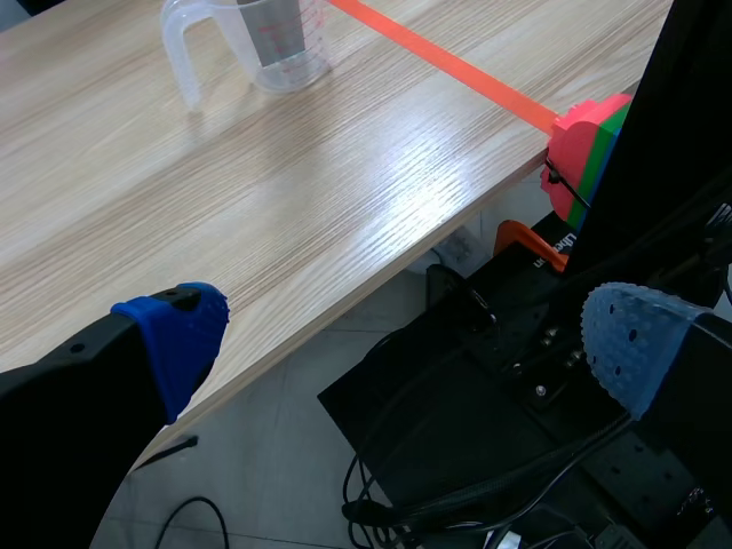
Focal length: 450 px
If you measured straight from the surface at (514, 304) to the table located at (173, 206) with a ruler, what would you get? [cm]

35.5 cm

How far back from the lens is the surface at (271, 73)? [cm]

37.5 cm

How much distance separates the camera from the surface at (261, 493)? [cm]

93.9 cm

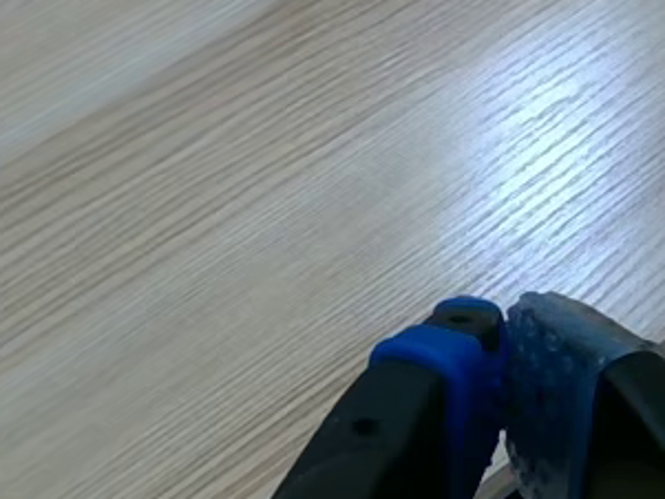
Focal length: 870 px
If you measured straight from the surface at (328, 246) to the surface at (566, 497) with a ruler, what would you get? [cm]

18.5 cm

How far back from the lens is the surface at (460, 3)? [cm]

32.8 cm

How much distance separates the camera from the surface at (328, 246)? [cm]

28.3 cm

